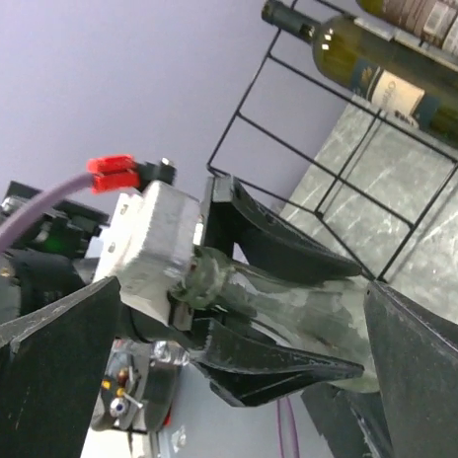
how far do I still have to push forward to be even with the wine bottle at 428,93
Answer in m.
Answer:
That'd be 0.317 m.
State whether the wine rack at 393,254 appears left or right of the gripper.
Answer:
Right, as far as I can tell.
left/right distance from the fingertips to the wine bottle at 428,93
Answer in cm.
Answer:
For the wine bottle at 428,93: 18.3 cm to the right.
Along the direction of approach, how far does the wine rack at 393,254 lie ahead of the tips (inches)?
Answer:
9.7 in more.
